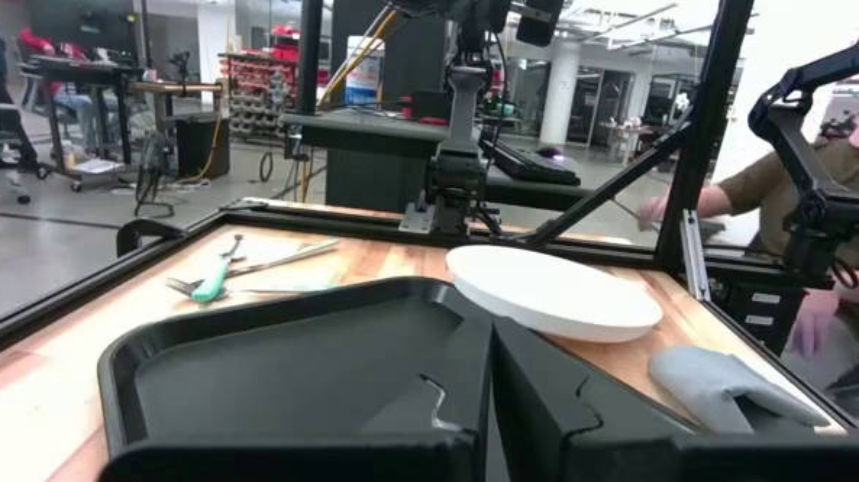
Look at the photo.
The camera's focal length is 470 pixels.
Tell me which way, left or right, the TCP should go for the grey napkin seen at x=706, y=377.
right

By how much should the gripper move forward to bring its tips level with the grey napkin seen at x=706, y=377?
23.2 cm

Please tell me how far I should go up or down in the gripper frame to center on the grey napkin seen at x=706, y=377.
down by 17.2 cm

